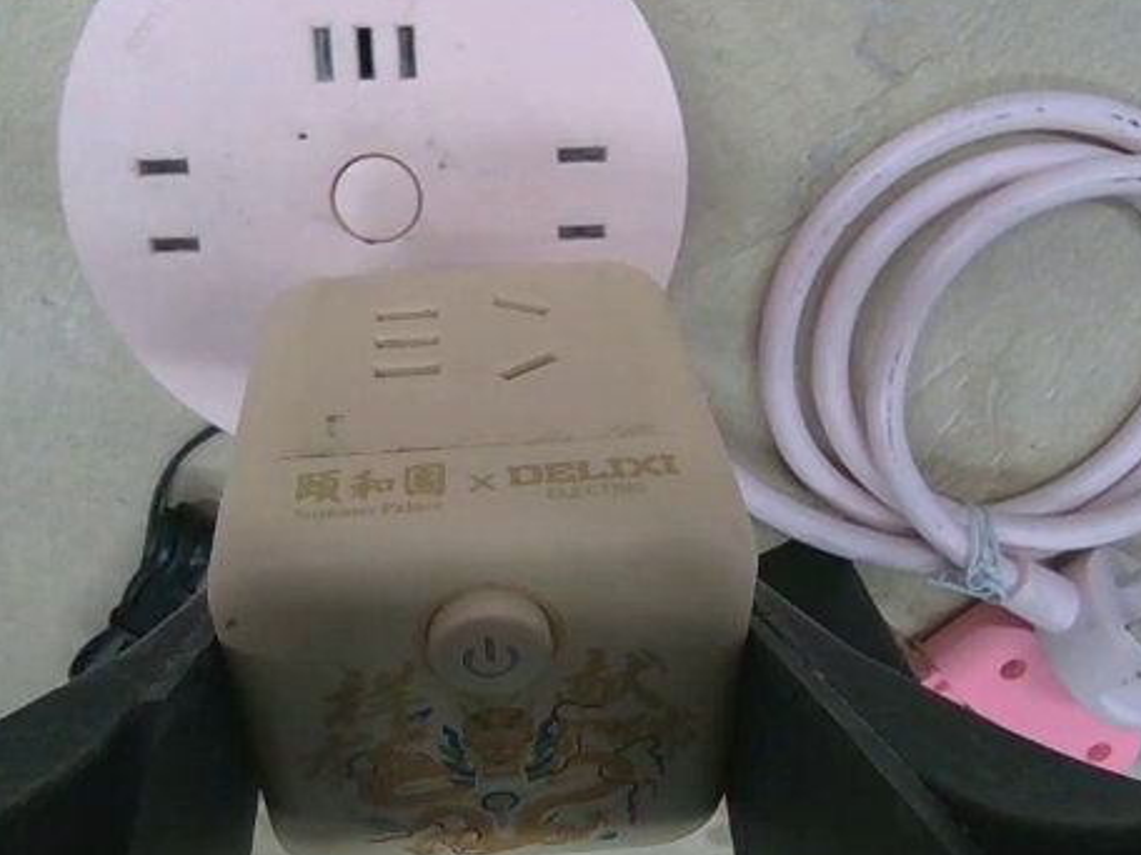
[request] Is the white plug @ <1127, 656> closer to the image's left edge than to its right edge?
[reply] no
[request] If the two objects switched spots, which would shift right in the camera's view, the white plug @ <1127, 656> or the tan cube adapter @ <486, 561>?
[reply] the tan cube adapter
